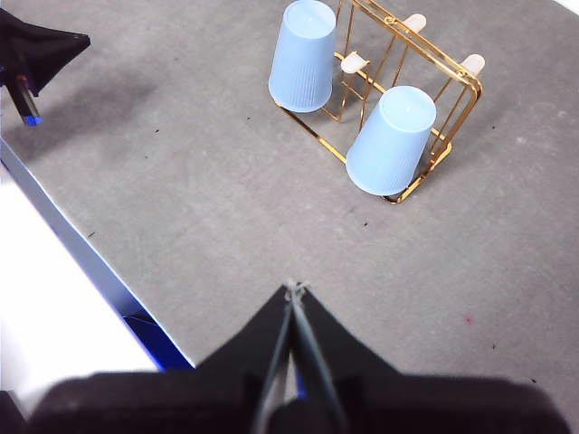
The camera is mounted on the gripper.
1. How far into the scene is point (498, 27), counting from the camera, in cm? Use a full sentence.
Measured from the camera, point (498, 27) is 64.0 cm away.
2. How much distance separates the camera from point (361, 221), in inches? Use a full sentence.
The camera is separated from point (361, 221) by 20.0 in.
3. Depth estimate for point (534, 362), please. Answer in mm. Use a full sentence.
Looking through the camera, point (534, 362) is about 454 mm away.
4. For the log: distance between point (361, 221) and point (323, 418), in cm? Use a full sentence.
A string stretched from point (361, 221) to point (323, 418) would measure 43.3 cm.
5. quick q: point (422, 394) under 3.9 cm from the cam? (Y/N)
N.
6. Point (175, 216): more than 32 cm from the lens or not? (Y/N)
Y.
